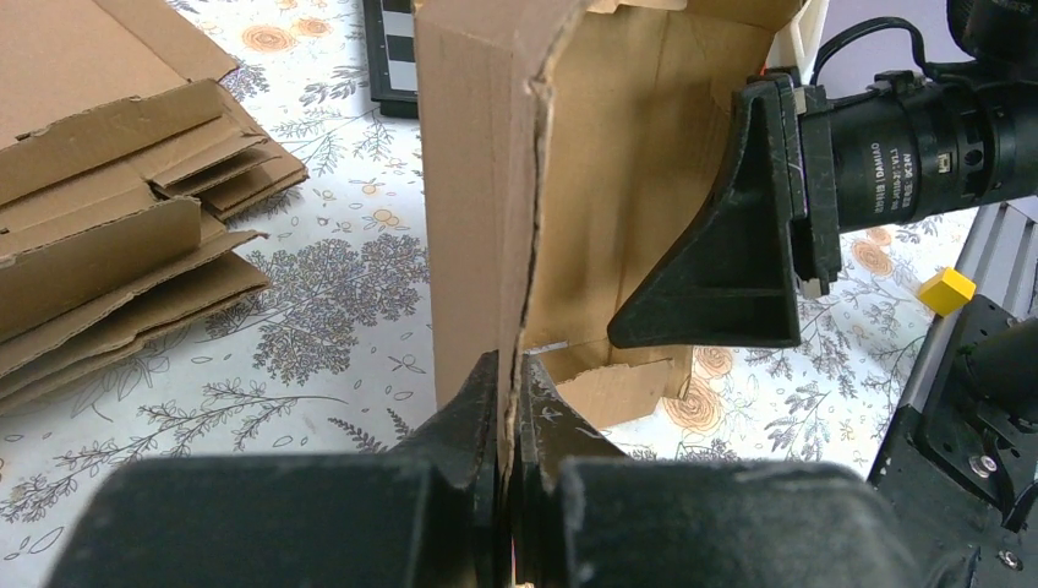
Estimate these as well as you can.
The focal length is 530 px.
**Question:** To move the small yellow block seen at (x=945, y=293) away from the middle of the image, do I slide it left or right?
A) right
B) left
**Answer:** A)

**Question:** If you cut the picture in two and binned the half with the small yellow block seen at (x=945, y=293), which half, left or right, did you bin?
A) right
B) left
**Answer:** A)

